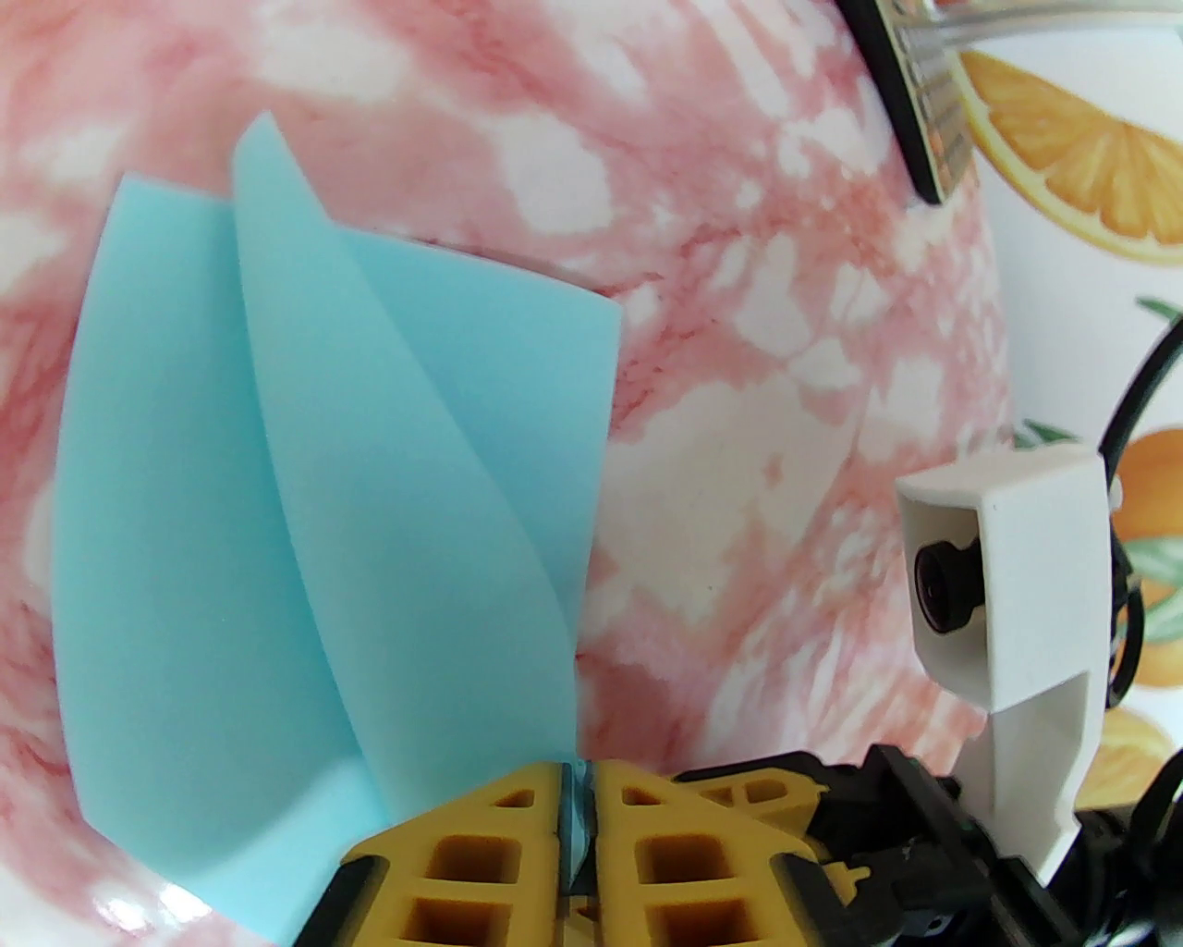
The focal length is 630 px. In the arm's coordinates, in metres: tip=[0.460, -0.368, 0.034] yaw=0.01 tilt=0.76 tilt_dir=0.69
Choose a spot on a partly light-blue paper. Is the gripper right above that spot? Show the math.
Partly light-blue paper: pixel (330, 455)
Spot straight below the gripper: (477, 726)
Gap right in the image ≈ -0.026 m
Gap up in the image ≈ 0.048 m
Image right, in the arm's axes = (cos(yaw), sin(yaw)) = (cos(0.01), sin(0.01)) = (1.000, 0.010)
Image up, in the arm's axes = (-sin(yaw), cos(yaw)) = (-0.010, 1.000)
Move = gap right × image right + gap up × image up = -0.026 × (1.000, 0.010) + 0.048 × (-0.010, 1.000) = (-0.026, 0.048) m
Goal = tip + move = (0.460, -0.368) + (-0.026, 0.048) = (0.434, -0.320) m
Length of the move = √((-0.026)² + 0.048²) = 0.055 m
Lined up (within 0.02 m)? 0.055 ≥ 0.02, so no
